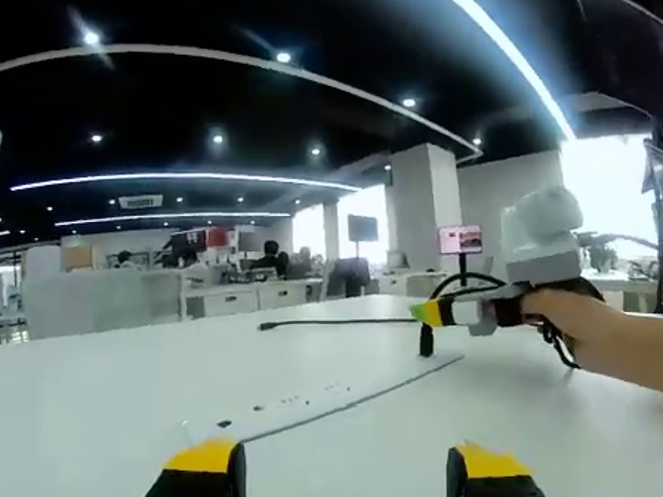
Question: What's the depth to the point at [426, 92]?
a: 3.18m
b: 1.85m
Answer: a

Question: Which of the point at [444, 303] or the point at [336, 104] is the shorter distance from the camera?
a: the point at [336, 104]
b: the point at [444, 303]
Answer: b

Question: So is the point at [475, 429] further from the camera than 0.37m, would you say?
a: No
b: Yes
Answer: a

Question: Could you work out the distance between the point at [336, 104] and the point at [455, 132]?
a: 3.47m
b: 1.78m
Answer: b

